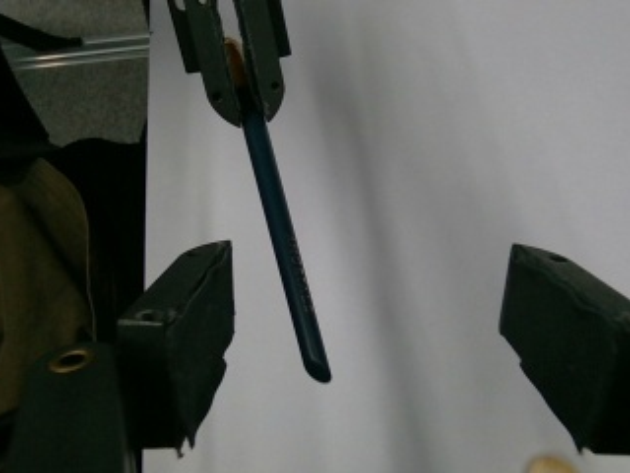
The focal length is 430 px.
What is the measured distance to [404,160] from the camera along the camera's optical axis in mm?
266

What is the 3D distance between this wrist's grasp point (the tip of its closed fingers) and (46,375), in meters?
0.072

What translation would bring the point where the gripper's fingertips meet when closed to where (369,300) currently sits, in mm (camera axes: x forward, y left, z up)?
(121, -18, -28)

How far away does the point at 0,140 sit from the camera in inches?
14.52

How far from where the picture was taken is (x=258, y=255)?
24.7 cm

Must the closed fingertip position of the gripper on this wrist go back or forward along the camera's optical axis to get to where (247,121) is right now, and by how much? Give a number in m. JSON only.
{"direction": "forward", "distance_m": 0.029}

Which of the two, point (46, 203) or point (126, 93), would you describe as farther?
point (126, 93)

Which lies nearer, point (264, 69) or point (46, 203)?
point (264, 69)

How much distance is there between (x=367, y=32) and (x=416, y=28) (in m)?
0.036

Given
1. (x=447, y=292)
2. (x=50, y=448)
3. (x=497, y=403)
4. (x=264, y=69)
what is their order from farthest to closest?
1. (x=447, y=292)
2. (x=497, y=403)
3. (x=264, y=69)
4. (x=50, y=448)

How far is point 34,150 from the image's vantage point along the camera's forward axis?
377 millimetres

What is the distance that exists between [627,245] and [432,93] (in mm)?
150

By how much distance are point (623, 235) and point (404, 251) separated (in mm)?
127

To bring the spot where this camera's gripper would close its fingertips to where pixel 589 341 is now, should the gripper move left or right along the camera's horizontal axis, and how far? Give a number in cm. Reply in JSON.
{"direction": "right", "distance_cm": 3.3}

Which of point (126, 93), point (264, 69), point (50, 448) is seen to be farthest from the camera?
point (126, 93)

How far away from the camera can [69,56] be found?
1.102 m

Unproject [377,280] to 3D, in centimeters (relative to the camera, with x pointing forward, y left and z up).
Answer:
(23.7, -3.5, -2.5)

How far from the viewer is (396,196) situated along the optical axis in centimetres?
25.7

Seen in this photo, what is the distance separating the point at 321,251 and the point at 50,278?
197 mm

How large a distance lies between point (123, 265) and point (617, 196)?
13.71 inches

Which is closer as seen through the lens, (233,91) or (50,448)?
(50,448)

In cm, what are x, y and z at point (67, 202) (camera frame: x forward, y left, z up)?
(34.3, 19.5, 2.7)

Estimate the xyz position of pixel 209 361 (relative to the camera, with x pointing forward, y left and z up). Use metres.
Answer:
(0.085, 0.021, -0.025)

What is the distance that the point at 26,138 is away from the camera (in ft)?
1.285

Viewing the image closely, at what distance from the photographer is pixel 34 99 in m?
1.056

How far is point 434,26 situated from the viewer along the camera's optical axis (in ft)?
1.014

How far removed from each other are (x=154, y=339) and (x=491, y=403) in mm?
192
